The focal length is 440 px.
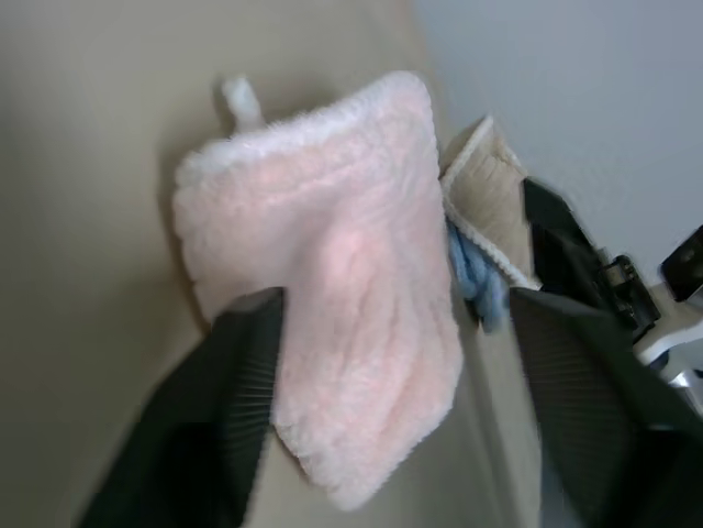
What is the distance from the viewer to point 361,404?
140 millimetres

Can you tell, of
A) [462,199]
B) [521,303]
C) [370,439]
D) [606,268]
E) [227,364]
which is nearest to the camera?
[227,364]

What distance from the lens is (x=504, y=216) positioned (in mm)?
375

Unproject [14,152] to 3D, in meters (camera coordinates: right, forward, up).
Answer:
(-0.072, 0.092, 0.024)

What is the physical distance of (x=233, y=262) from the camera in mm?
116

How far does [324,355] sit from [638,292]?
0.197m

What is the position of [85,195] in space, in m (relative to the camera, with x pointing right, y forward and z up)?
(-0.063, 0.102, 0.017)

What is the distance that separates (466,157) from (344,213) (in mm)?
252

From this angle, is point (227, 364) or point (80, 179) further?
point (80, 179)

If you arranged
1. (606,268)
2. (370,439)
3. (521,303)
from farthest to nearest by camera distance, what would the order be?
(606,268) > (370,439) > (521,303)

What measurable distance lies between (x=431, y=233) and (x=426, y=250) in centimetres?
1.1

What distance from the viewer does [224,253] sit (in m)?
0.115

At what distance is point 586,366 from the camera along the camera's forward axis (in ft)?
0.237

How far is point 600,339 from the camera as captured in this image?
0.239 feet

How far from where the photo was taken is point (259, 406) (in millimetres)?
78

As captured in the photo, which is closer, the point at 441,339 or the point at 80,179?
the point at 80,179

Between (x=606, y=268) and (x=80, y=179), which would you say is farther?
(x=606, y=268)

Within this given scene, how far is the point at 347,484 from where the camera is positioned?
0.140 m

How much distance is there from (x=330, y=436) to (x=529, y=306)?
0.238ft

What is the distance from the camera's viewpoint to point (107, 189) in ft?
0.350

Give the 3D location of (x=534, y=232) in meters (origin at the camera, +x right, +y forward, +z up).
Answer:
(0.099, 0.233, 0.018)

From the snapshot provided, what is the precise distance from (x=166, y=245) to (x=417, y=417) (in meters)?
0.109
